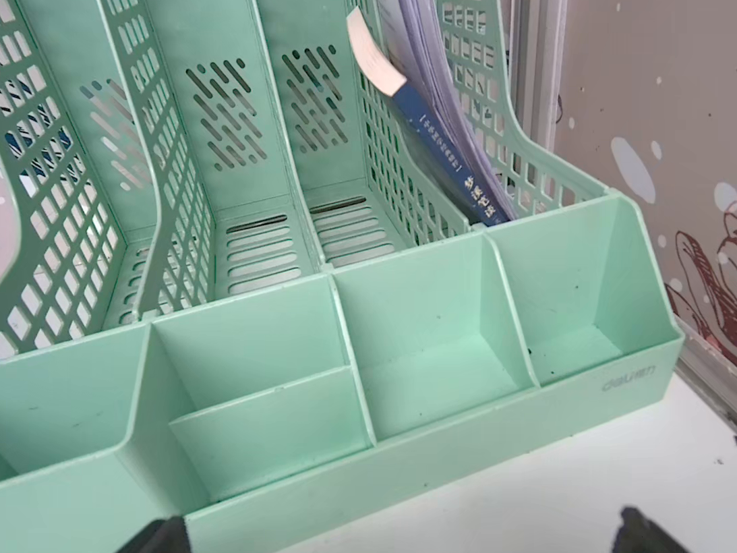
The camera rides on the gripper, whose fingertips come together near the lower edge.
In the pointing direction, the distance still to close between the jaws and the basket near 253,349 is 12 centimeters.
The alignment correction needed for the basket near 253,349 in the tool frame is 7 centimeters to the left and 4 centimeters down.
